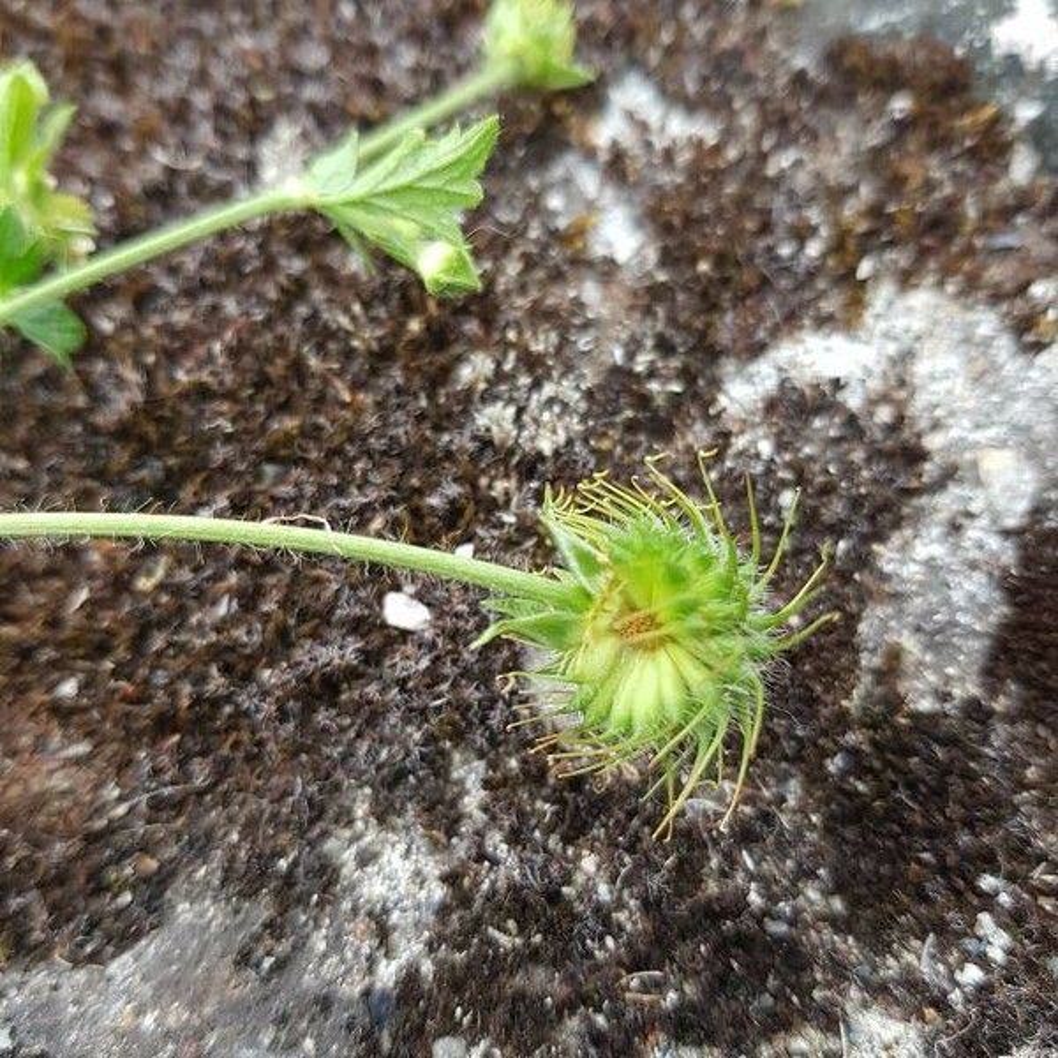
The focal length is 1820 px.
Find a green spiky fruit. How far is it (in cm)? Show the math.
Location: (655, 633)
Opposite edges: (633, 482), (669, 827)
Size in the image = √((669 − 633)² + (827 − 482)²) = 347 px
True size ≈ 1.8 cm
Depth = focal length × true size / size in the image = 1820 × 1.8 / 347 = 9.4 cm
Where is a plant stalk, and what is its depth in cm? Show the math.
Location: (438, 108)
Opposite edges: (357, 154), (514, 67)
Size in the image = √((514 − 357)² + (154 − 67)²) = 179 px
True size ≈ 1.1 cm
Depth = focal length × true size / size in the image = 1820 × 1.1 / 179 = 11.2 cm
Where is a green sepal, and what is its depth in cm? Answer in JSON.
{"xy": [536, 630], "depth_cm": 9.4}
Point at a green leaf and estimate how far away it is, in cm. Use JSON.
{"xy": [420, 203], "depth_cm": 10.1}
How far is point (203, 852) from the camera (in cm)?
10.8
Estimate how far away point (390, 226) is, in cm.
10.2
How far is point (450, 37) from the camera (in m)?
0.116
